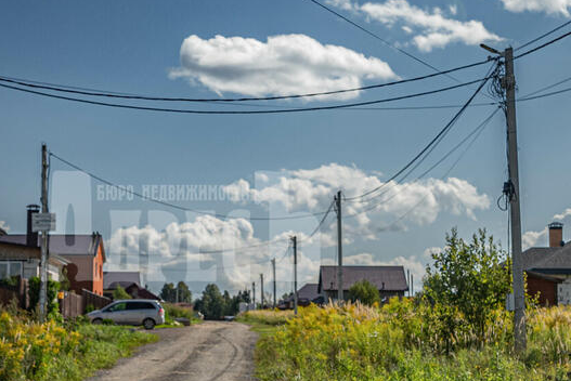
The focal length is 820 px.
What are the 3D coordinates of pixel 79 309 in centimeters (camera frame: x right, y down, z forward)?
(-1015, 586, 3931)

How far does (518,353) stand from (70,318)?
19.5 meters

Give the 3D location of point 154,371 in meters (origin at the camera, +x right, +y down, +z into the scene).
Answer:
(-2.98, 4.13, 18.23)

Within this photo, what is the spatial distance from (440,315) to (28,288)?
16.4 m

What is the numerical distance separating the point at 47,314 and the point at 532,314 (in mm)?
13236

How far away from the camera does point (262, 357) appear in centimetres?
2184

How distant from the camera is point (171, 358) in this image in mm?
21883

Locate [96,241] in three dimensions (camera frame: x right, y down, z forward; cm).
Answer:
(-1592, 435, 6764)

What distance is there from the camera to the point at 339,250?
39.4 metres

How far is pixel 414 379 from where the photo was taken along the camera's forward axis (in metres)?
13.3

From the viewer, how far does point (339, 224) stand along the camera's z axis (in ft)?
131

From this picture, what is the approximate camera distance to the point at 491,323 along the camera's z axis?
19138mm

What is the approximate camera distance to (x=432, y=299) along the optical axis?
19.3m

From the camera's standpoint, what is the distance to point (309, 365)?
17.4 metres

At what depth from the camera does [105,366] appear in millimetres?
18913
